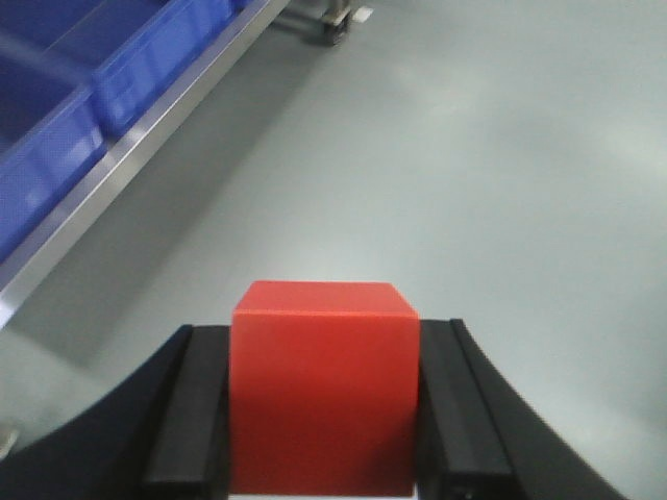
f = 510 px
**Depth reading at the spot at pixel (x=422, y=253) in meters? Roughly is fine. Number only.**
1.3

**Give me the range from the camera to the spot at pixel (x=505, y=139). I need it in meters. Roughly is fine. Number only.**
1.5

**Guess how far the spot at pixel (x=120, y=223) is from the lens. I need it in meters. Roughly is fine. Number only.**
1.3

**Is the spot at pixel (x=235, y=225) or is the spot at pixel (x=199, y=361) the farther one from the camera?**
spot at pixel (x=235, y=225)

**Need depth of the spot at pixel (x=637, y=82) from the camera. I need it in meters. Roughly is fine. Number only.**
1.6

**Estimate depth: the spot at pixel (x=591, y=223). I need it in meters. Roughly is fine. Number only.**
1.3

**In three-dimensional space, how far apart are the spot at pixel (x=199, y=361) and the spot at pixel (x=505, y=139) in meters? Roughly is fine. Number only.**
1.5

**how far is the spot at pixel (x=120, y=223) from the spot at pixel (x=235, y=225) in real life
I need it in meters. Roughly is fine. Number only.**
0.3

